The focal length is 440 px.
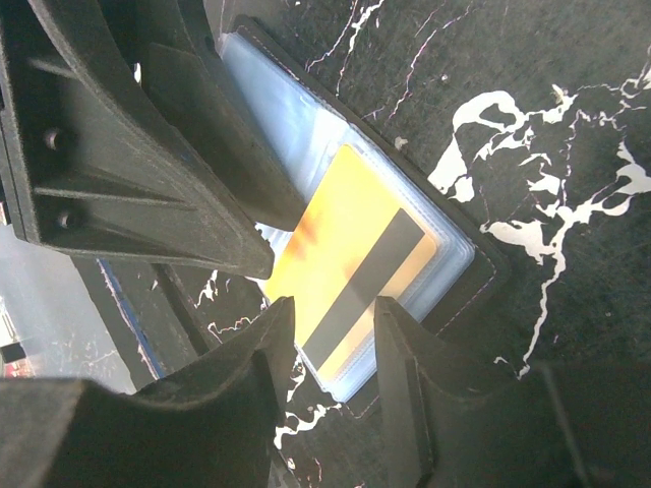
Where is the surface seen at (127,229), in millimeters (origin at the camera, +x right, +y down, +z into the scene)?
(-71, -5, 161)

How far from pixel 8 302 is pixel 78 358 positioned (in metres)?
0.324

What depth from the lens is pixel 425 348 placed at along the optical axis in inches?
3.66

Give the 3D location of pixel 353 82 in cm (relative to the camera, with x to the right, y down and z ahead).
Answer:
(1.1, -6.0, 16.4)

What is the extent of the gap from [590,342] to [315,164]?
11.2 cm

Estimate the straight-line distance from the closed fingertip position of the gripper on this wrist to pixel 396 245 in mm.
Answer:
30

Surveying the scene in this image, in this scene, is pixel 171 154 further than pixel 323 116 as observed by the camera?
No

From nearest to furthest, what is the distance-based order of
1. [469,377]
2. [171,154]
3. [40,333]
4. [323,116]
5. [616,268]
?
[469,377], [616,268], [171,154], [323,116], [40,333]

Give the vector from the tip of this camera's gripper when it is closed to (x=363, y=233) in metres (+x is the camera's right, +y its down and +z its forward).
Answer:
(0.011, -0.024, 0.012)

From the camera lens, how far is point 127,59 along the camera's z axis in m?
0.160

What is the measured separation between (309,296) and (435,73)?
0.099 meters

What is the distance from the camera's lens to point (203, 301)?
0.903 ft

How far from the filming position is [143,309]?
1.139 ft

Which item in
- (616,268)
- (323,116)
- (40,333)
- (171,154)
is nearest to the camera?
(616,268)

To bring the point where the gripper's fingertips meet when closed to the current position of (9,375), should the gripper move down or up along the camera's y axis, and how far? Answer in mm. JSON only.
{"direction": "down", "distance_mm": 195}

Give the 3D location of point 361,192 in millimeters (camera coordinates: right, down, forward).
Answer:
(13, -18, 159)

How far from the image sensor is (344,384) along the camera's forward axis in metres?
0.182

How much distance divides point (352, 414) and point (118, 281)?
25.4cm

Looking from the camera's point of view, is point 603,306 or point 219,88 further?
point 219,88

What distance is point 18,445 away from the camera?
0.102 ft

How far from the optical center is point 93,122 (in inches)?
5.53

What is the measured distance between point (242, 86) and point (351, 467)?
0.182 meters

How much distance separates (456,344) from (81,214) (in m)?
0.142

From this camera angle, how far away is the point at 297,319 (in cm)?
19.5

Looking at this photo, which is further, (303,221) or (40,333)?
(40,333)

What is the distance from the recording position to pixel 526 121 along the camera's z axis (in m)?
0.124

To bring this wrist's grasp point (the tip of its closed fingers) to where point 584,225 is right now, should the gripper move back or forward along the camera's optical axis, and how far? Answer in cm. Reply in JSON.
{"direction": "back", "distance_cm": 3.0}
